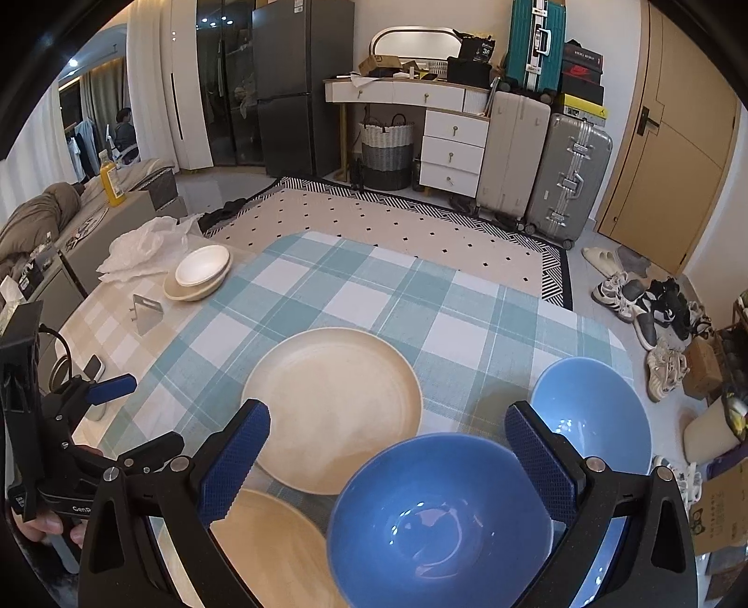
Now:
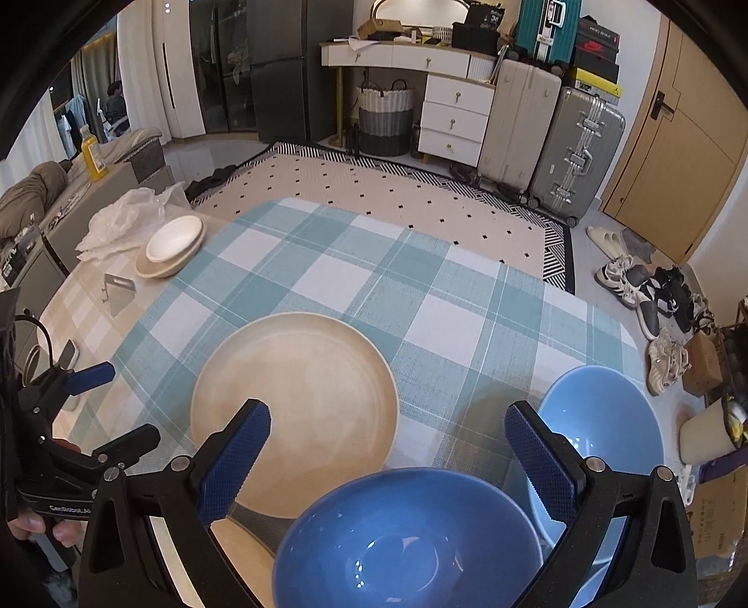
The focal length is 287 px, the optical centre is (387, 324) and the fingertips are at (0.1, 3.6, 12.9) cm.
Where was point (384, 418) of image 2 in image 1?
[410, 412]
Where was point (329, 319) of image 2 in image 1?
[360, 332]
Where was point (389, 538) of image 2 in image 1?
[418, 509]
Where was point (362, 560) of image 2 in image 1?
[395, 531]
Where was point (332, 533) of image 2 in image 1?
[370, 503]
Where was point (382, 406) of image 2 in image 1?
[408, 402]
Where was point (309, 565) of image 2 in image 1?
[352, 531]
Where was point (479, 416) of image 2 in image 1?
[487, 409]
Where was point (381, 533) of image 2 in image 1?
[412, 504]
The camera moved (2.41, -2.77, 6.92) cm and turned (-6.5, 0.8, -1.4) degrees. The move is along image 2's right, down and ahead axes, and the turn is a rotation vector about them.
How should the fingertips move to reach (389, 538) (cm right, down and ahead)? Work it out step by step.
Match in image 1: (418, 509)
Lens distortion: too large to triangulate
Depth ≈ 20.3 cm
Right of the camera ≈ 0.2 cm
Down from the camera ≈ 19.0 cm
Offset = (right, down, depth) − fingertips = (0.2, 19.0, 20.3) − (0.1, 3.6, 12.9) = (0.1, 15.4, 7.4) cm
If I closed now, would that point be between the fingertips? no
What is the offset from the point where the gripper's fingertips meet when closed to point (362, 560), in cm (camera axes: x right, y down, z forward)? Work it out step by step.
Match in image 1: (395, 531)
Lens distortion: too large to triangulate
Depth ≈ 19.1 cm
Right of the camera ≈ -2.2 cm
Down from the camera ≈ 21.2 cm
Offset = (right, down, depth) − fingertips = (-2.2, 21.2, 19.1) − (0.1, 3.6, 12.9) = (-2.3, 17.6, 6.2) cm
If I closed now, would that point be between the fingertips? no
